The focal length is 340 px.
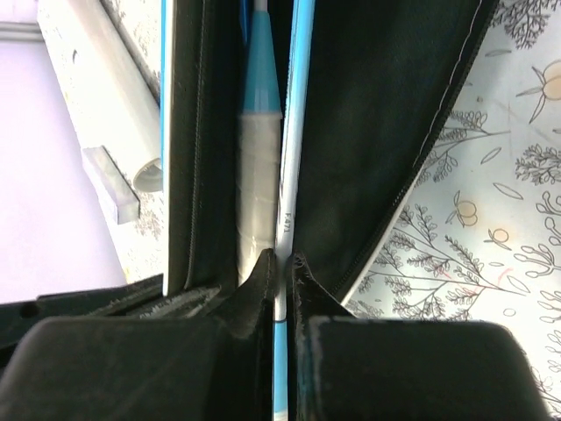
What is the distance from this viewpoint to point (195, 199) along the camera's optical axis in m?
0.132

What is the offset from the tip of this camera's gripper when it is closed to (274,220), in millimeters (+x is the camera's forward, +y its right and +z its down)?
(1, -2, -17)

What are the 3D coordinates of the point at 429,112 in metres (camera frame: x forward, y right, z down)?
(0.165, 0.070, -0.049)

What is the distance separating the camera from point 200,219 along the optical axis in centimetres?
13.9

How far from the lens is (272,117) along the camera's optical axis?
0.134 m

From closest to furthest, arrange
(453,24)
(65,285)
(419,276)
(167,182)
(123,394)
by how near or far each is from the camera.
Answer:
(123,394) → (167,182) → (453,24) → (419,276) → (65,285)

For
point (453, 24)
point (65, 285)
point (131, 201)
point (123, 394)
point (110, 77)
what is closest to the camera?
point (123, 394)

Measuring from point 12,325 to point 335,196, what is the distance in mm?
160

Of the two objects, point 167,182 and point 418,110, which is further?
point 418,110

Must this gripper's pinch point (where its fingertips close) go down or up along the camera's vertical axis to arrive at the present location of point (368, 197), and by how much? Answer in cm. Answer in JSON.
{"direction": "up", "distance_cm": 2.8}

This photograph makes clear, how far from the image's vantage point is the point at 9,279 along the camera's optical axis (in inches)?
27.61

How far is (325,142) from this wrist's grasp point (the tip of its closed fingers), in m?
0.063

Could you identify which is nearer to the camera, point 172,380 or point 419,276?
point 172,380

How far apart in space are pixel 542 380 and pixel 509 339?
192 mm

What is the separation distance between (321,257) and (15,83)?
0.905 meters

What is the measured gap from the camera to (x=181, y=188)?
0.127 m

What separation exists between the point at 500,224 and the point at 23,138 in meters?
0.920

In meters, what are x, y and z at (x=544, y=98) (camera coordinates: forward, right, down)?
(0.142, 0.109, -0.048)

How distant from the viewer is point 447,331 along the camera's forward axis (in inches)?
1.28

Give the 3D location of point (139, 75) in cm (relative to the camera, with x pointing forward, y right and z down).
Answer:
(40.8, -17.3, -16.6)

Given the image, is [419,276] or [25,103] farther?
[25,103]

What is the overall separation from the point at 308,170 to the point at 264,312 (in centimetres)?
10.2

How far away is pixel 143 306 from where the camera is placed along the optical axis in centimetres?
16.0

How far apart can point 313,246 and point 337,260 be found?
18 mm

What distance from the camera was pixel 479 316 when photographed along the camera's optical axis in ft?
0.618

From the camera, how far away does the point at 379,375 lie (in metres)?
0.030

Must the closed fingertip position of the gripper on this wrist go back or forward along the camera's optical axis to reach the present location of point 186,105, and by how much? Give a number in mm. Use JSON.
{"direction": "back", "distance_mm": 37}
